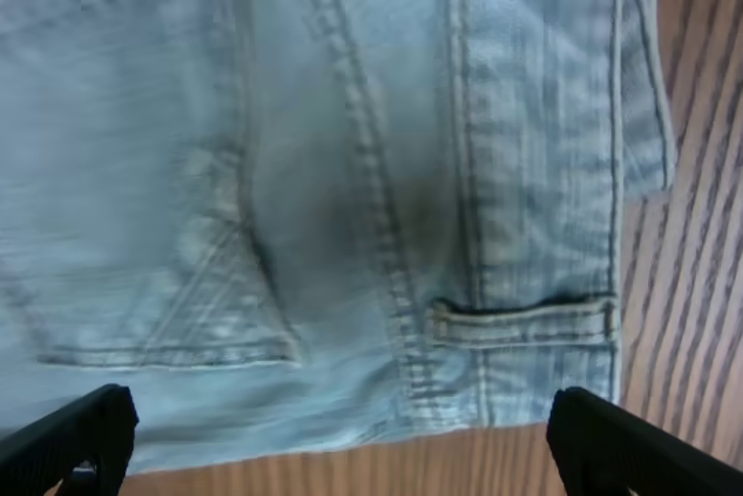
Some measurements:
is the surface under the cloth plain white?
No, it's brown with a wood-grain pattern
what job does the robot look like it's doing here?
Handling or folding a garment
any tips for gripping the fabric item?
Pinch it gently near an edge and lift slowly so it doesn't bunch up or slip.
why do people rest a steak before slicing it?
Resting helps the meat hold on to its juices when it's cut.
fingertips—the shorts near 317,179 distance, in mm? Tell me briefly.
67 mm from the fingertips.
